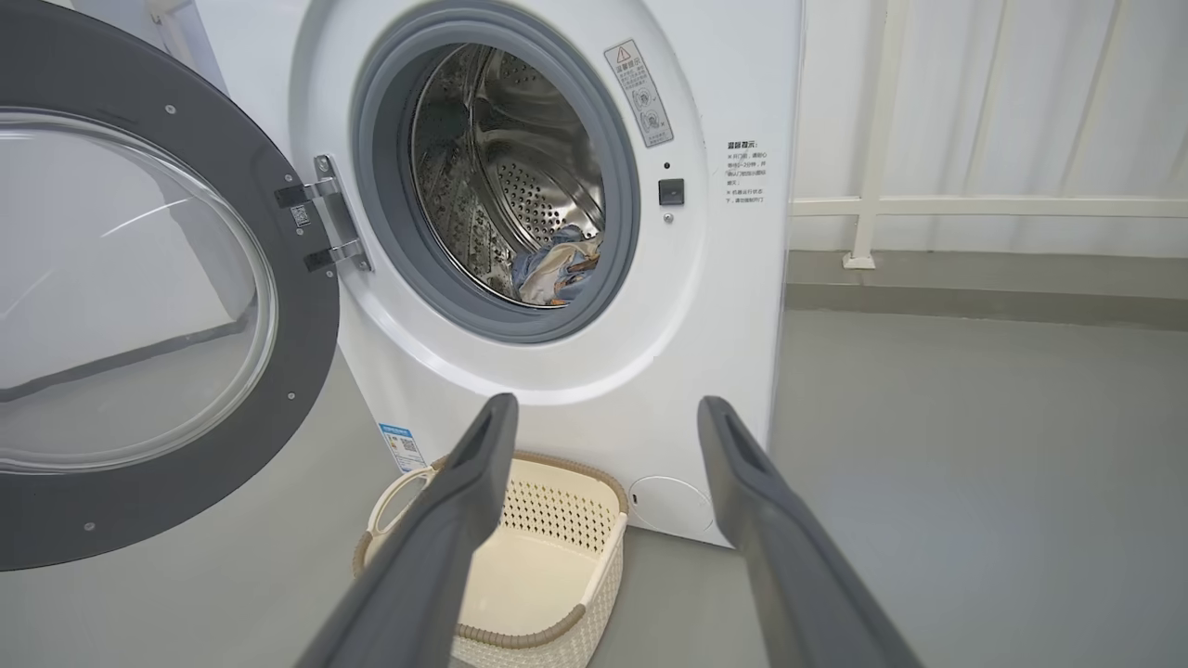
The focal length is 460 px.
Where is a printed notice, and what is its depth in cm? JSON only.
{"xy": [625, 58], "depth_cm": 35.0}
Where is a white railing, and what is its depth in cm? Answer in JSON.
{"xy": [872, 205], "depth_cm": 103.2}
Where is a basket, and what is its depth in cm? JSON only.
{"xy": [546, 564], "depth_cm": 60.7}
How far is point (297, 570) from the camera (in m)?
0.642
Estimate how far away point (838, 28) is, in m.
0.926
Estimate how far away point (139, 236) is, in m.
0.371
